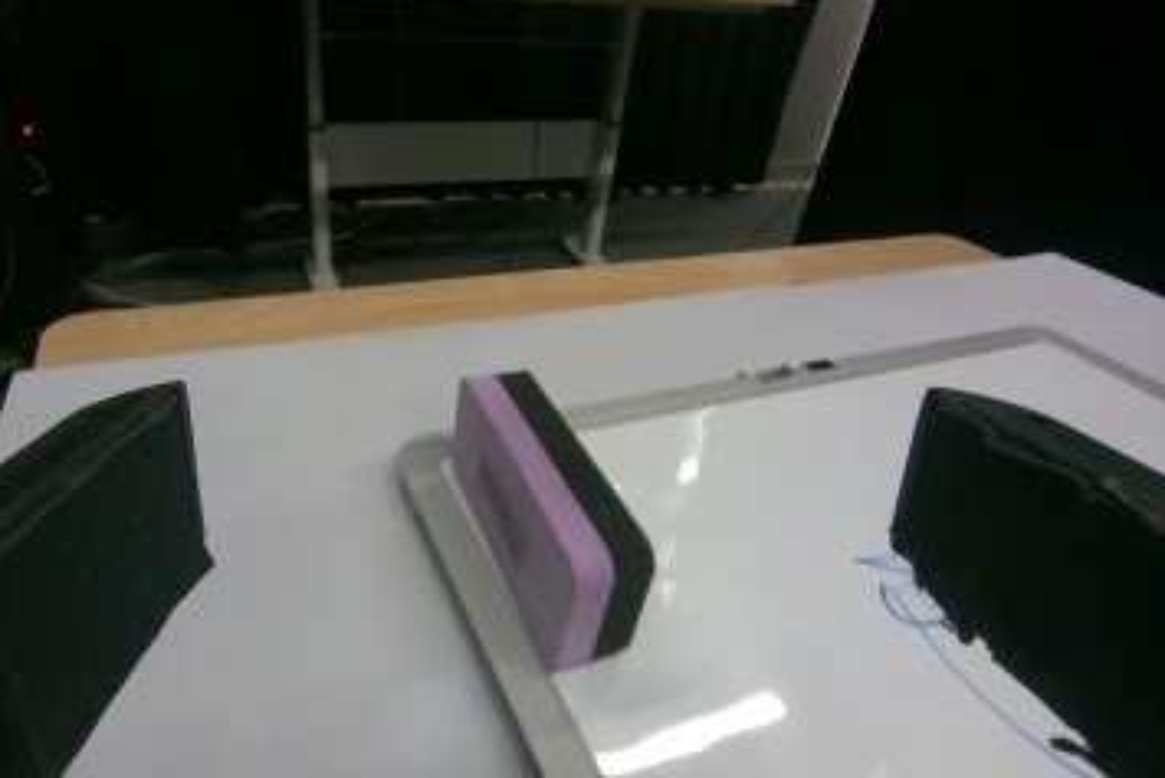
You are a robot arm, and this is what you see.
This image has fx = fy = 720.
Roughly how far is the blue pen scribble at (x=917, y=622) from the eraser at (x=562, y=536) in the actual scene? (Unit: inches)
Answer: 6.0
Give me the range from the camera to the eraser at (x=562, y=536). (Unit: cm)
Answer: 21.2
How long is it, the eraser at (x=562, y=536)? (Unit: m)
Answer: 0.109
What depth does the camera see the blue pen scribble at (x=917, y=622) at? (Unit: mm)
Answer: 261
